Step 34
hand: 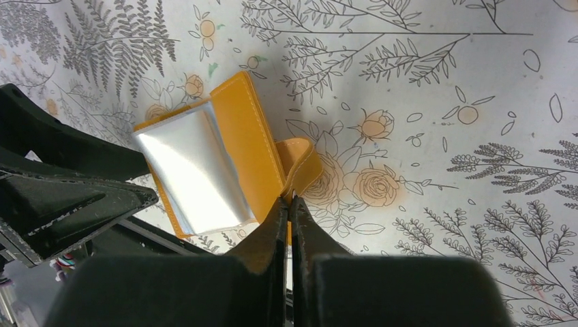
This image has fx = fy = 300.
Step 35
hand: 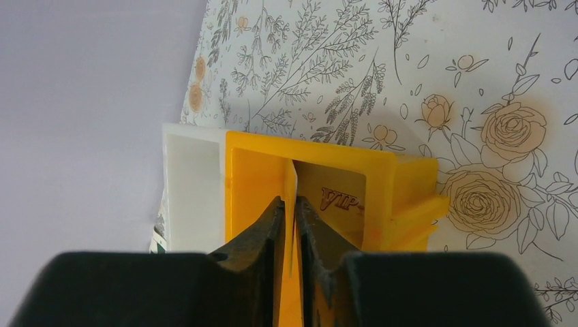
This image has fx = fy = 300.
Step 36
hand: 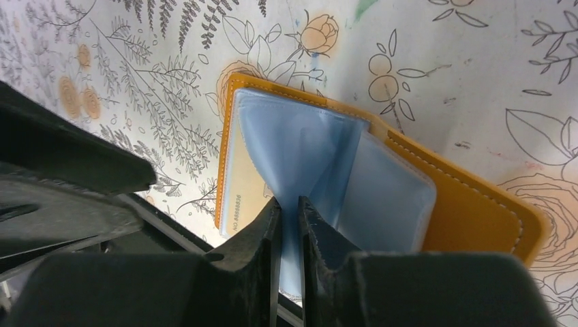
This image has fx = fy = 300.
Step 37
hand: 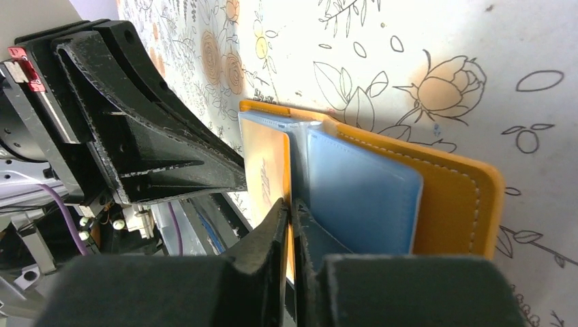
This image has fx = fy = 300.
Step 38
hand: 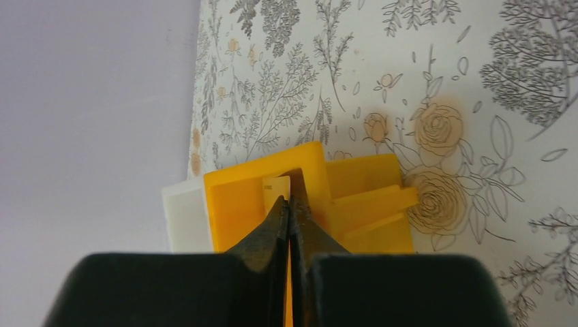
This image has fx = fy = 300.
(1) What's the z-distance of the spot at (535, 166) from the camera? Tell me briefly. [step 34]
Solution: I'd estimate 5.6 in.
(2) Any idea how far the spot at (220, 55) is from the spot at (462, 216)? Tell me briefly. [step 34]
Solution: Roughly 7.3 in in a straight line.
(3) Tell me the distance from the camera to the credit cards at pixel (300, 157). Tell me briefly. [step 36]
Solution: It's roughly 5.5 in from the lens.
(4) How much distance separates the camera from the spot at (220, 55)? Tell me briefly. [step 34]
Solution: It's 8.1 in away.
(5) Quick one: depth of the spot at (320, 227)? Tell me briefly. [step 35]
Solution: Roughly 4.0 in from the viewpoint.
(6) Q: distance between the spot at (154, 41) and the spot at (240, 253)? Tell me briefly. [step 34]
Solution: ~8.4 in
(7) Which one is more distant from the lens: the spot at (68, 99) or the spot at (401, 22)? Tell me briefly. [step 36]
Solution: Probably the spot at (68, 99).
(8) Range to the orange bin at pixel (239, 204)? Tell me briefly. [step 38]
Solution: 8.1 in.
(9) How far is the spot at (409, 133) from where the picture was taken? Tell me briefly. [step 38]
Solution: I'd estimate 6.8 in.
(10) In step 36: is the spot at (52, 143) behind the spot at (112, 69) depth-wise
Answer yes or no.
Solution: no
